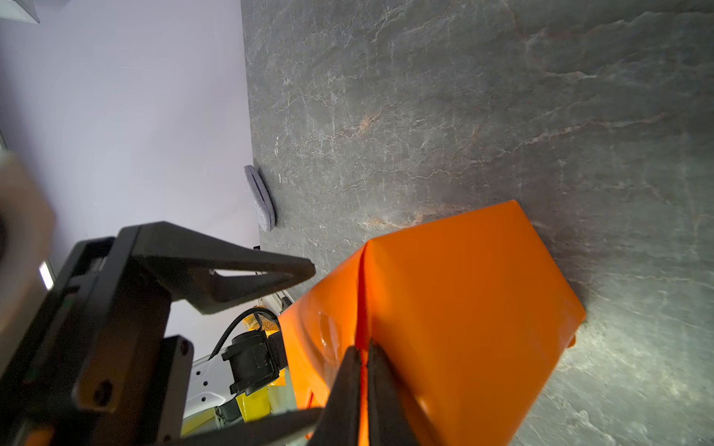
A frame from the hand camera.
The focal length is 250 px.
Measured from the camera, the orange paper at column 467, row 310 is 9.4 centimeters away.
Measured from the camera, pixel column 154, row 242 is 11.9 centimeters away.
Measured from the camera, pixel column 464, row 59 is 17.4 centimeters away.
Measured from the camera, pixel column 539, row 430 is 18.3 centimeters away.
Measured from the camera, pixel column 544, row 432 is 18.0 centimeters away.
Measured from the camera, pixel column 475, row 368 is 8.4 centimeters away.
